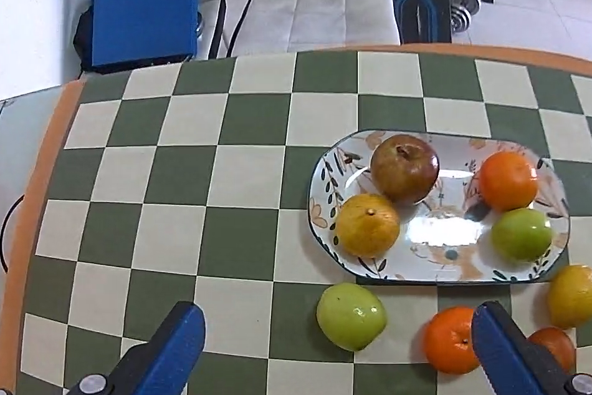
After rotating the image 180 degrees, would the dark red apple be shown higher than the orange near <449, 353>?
no
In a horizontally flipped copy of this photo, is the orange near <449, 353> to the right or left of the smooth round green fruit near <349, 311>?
left
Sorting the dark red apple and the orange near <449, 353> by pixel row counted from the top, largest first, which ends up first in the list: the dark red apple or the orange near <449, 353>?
the orange
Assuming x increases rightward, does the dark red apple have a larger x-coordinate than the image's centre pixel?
yes
